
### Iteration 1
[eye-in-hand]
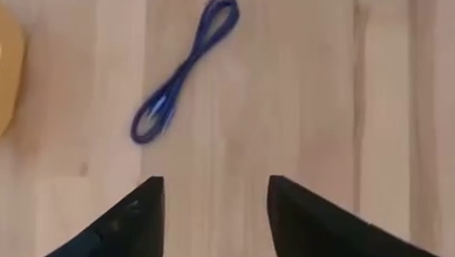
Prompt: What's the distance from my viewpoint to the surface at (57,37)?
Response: Approximately 34.0 centimeters

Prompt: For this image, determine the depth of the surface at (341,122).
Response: Approximately 34.2 centimeters


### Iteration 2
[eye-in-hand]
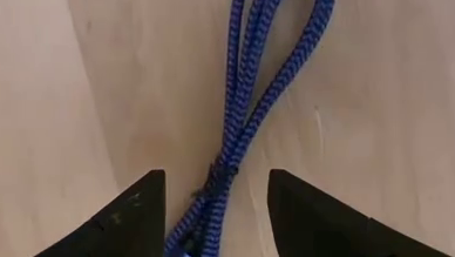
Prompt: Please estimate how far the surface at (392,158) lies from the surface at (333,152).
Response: Approximately 2.0 centimeters

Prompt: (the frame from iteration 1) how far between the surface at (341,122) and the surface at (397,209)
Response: Approximately 8.6 centimeters


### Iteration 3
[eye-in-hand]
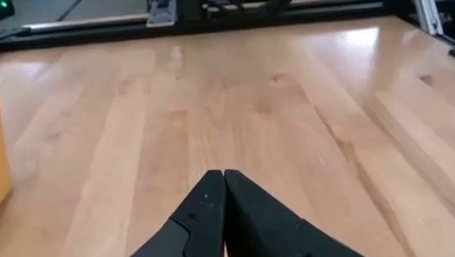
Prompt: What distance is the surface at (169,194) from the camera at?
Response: Approximately 31.2 centimeters

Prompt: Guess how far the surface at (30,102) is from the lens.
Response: Approximately 47.5 centimeters

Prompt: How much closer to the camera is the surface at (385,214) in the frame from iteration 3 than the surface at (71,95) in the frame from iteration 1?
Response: 4.9 centimeters

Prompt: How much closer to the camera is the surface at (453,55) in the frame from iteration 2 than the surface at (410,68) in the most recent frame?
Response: 37.6 centimeters

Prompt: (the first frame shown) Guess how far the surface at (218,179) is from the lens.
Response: Approximately 33.4 centimeters

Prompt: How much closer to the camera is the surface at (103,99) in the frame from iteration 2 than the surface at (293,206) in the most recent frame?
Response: 16.8 centimeters

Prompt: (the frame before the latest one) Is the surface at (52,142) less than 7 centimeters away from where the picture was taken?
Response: No

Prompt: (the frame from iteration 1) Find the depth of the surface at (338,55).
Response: Approximately 34.7 centimeters

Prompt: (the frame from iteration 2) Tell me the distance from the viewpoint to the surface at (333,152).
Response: Approximately 13.3 centimeters

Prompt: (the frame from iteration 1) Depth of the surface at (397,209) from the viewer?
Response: Approximately 33.8 centimeters

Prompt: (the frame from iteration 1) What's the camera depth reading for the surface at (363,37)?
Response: Approximately 34.9 centimeters

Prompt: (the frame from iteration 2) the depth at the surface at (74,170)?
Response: Approximately 13.1 centimeters

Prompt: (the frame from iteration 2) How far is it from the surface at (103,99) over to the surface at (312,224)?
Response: Approximately 8.2 centimeters

